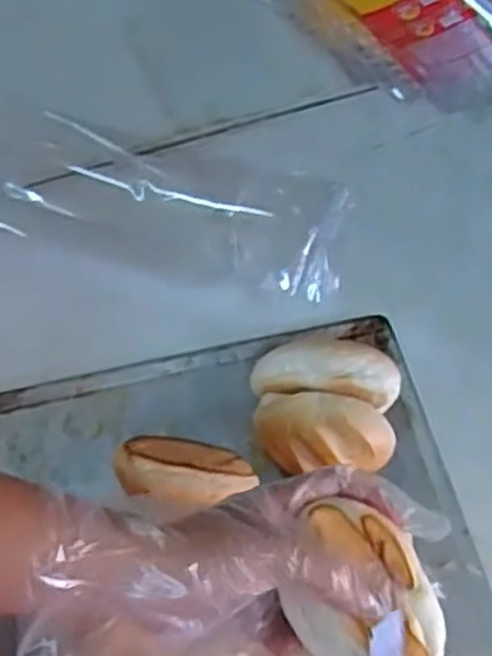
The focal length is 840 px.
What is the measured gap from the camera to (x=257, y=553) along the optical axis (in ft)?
1.21

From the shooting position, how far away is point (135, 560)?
1.158 ft

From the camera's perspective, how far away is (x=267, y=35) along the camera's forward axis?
2.475 ft

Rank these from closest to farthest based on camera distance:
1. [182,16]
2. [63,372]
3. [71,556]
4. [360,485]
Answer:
1. [71,556]
2. [360,485]
3. [63,372]
4. [182,16]

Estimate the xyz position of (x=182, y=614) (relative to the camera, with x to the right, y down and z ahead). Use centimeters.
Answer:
(-2.8, 12.5, 36.4)

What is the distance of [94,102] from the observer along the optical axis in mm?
716

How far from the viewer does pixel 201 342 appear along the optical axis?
0.63 meters

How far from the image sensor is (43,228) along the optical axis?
0.66 meters

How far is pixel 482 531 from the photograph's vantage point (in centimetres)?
58.8

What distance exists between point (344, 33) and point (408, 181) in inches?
5.92

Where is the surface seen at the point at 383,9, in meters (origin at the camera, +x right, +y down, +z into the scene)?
(0.130, -0.301, 0.793)

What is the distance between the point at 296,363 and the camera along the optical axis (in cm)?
58.0

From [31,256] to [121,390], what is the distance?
132 millimetres

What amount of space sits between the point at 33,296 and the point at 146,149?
167 millimetres

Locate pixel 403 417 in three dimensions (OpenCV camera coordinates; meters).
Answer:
(0.120, 0.068, 0.634)

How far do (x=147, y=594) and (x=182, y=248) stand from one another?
344mm

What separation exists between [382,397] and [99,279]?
9.14 inches

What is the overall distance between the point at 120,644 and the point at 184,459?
18.6 cm

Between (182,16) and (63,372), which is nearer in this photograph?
(63,372)

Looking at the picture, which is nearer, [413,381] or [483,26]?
[413,381]

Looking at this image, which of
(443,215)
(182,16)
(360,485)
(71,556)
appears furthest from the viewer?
(182,16)

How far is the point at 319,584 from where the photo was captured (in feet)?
1.21

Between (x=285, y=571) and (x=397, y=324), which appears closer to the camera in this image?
(x=285, y=571)
